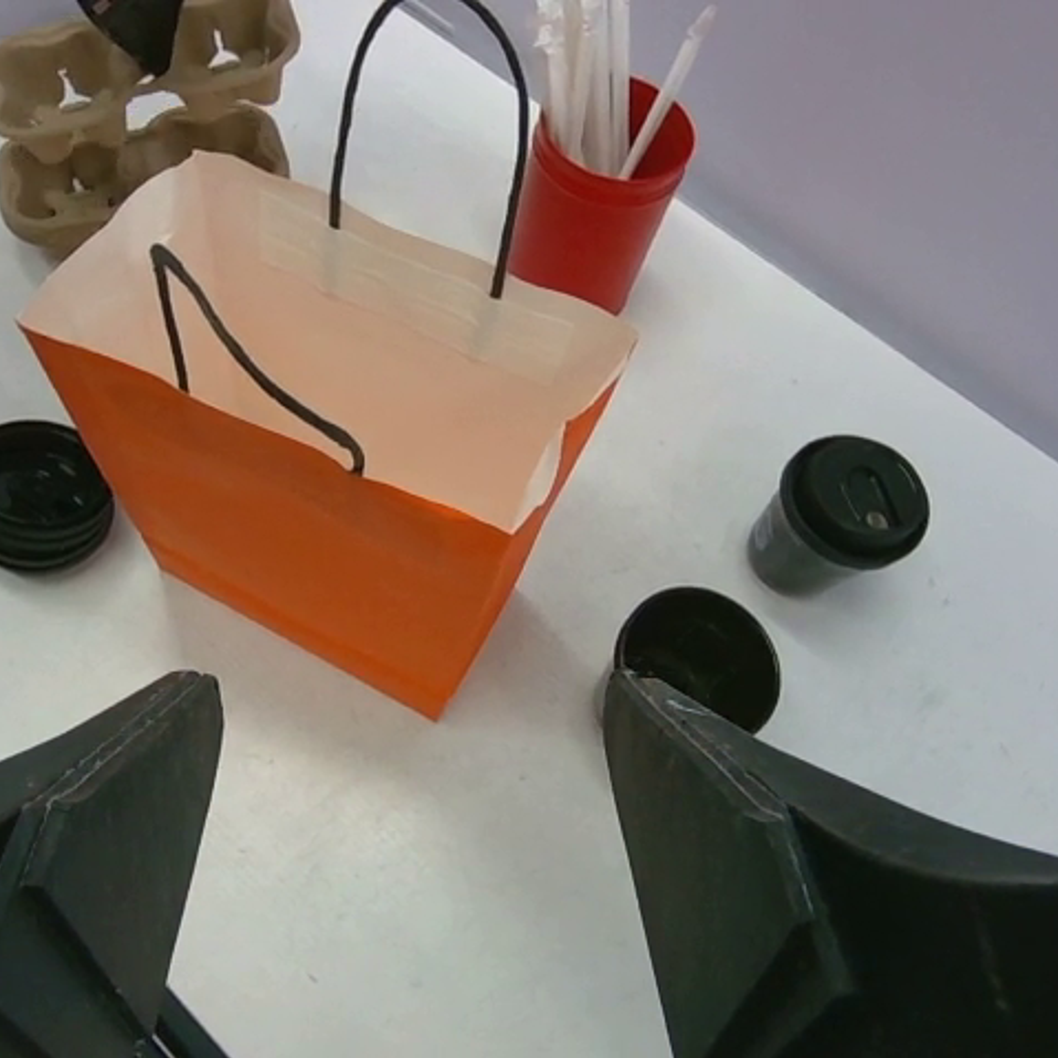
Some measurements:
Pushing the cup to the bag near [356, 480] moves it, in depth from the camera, closer
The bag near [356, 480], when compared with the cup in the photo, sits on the left.
